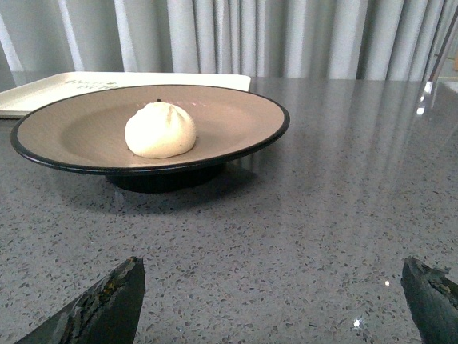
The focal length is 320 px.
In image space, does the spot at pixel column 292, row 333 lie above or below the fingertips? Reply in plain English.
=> The spot at pixel column 292, row 333 appears below the fingertips in the picture.
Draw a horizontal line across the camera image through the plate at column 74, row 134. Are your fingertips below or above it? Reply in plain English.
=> The fingertips appear below the plate at column 74, row 134 in the camera image.
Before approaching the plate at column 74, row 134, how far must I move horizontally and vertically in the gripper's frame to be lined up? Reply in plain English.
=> Aligning the claw with the plate at column 74, row 134 in the gripper's own frame takes 154 millimeters to the left and 22 millimeters down.
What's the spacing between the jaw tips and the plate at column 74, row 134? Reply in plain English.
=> Measured at the fingertips, my distance to the plate at column 74, row 134 is 245 millimeters.
